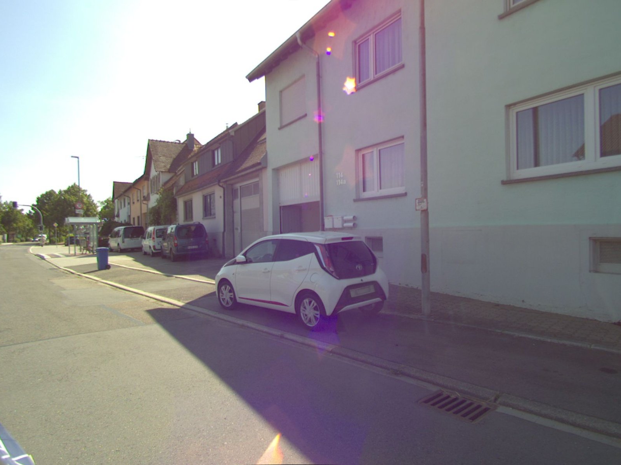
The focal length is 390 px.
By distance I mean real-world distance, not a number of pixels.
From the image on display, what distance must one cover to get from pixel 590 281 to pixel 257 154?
1135cm

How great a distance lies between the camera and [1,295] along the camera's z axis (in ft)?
27.7

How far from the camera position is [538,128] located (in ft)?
22.9

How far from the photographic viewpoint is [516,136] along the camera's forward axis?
6.96 meters

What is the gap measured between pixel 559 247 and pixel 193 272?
9.50m

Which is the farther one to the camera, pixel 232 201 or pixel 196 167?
pixel 196 167

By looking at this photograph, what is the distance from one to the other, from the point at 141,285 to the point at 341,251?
21.2 feet

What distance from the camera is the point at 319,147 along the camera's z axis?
12.3m

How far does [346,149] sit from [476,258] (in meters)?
4.76

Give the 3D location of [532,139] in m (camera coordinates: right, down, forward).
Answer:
(3.98, -1.63, 7.11)

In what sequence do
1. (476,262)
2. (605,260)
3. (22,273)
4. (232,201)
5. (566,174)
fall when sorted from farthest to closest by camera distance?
1. (232,201)
2. (22,273)
3. (476,262)
4. (566,174)
5. (605,260)

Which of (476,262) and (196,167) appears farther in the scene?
(196,167)

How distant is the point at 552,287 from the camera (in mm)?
6377

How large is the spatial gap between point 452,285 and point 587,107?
3.64 metres

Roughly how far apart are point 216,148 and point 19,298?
16663mm

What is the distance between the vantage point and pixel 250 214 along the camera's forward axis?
17231 mm

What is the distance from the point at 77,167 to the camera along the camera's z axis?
3331cm

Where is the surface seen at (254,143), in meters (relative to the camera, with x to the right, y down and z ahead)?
(-2.55, -3.88, 17.30)

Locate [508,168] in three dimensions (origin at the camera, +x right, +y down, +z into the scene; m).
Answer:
(3.46, -1.09, 6.92)

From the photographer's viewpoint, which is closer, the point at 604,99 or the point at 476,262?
the point at 604,99

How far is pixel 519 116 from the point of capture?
696 centimetres

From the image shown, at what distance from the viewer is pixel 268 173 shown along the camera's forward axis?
14.7 meters

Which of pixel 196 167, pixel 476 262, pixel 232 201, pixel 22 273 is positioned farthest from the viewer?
pixel 196 167
